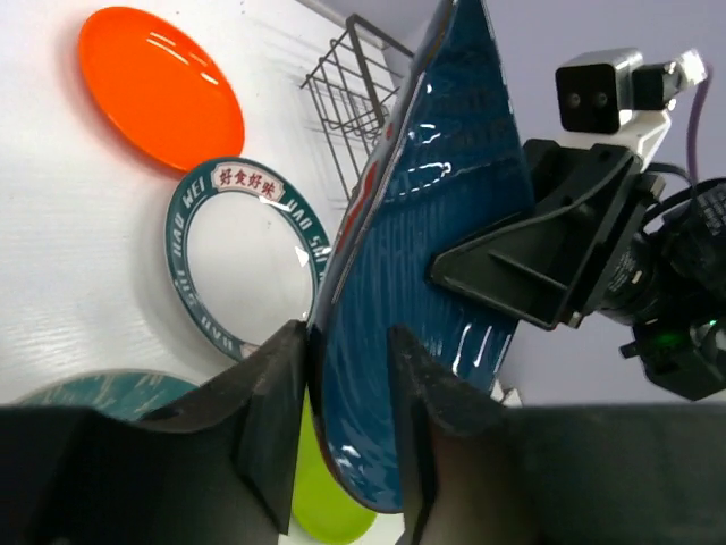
- left or right of the gripper, the lime green plate at pixel column 323, row 510? Reply in plain English.
- Left, as far as I can tell.
- Distance the end effector must still advance to draw even with the orange plate at pixel column 152, row 80 in inches? A rough figure will do. Reply in plain English.
- The orange plate at pixel column 152, row 80: 11 in.
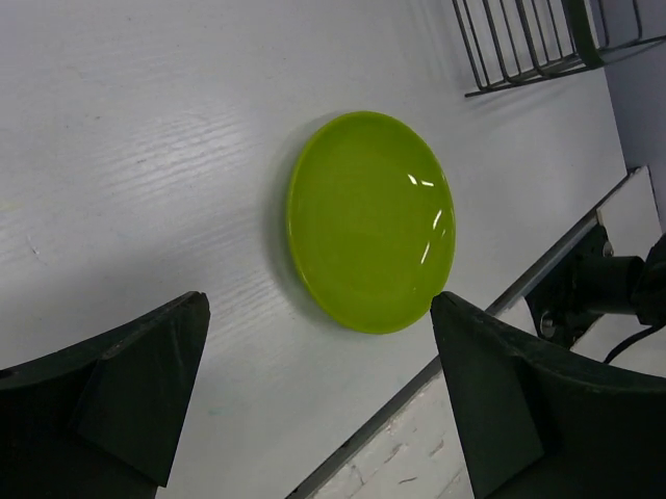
- left or right of the gripper, the lime green plate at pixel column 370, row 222? Reply in plain English.
- Right, as far as I can tell.
- Distance the end effector must still advance to draw even with the lime green plate in inches? A rough figure will do. Reply in plain English.
- The lime green plate: 5 in.
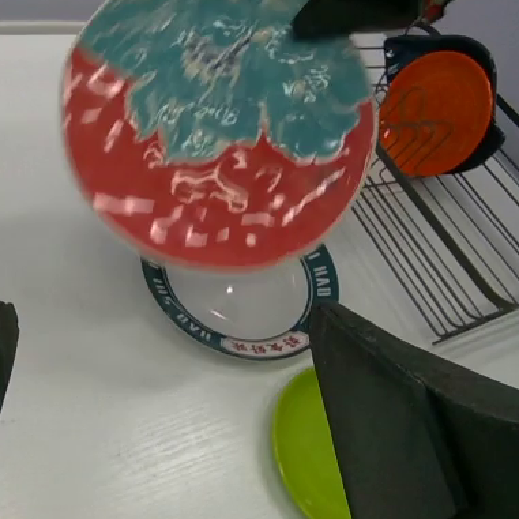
- left or right of the gripper, the lime green plate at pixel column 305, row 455? Reply in plain English.
- Right, as far as I can tell.
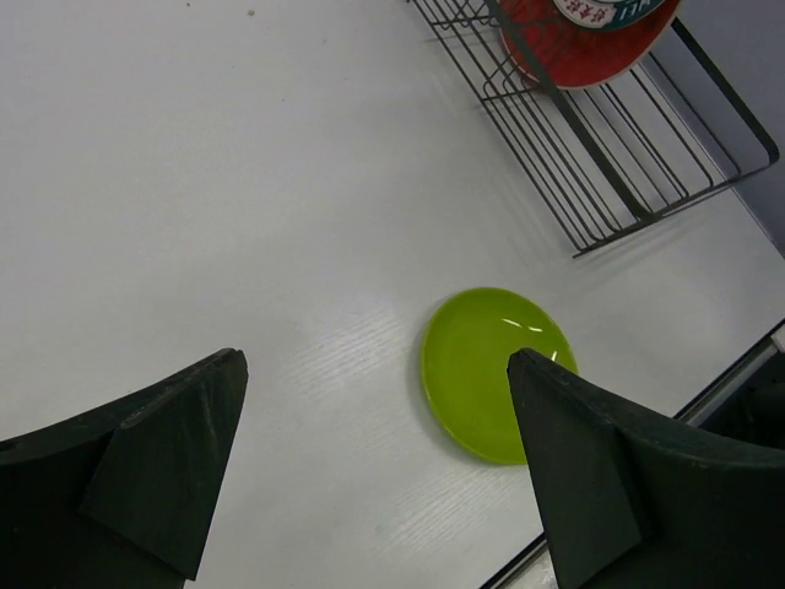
- left or right of the gripper, the lime green plate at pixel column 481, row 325? Reply in plain English.
- Right, as far as I can tell.
